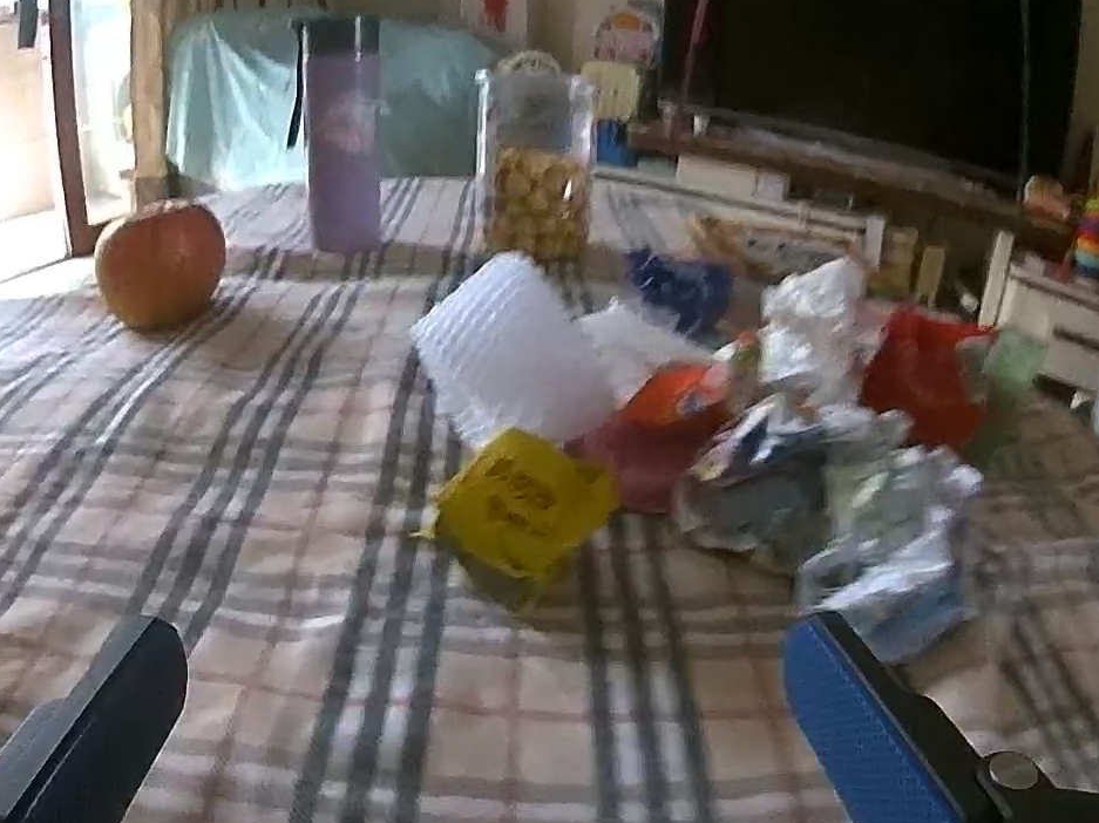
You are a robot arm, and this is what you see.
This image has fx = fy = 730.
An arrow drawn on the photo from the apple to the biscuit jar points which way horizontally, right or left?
Right.
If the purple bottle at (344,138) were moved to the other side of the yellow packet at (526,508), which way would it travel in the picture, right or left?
Right.
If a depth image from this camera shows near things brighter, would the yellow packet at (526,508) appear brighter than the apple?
Yes.
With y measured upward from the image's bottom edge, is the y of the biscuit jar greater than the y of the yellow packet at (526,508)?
Yes.
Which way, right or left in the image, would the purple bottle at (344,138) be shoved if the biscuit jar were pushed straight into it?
Left.
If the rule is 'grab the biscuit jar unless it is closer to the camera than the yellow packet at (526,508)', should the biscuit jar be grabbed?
Yes.
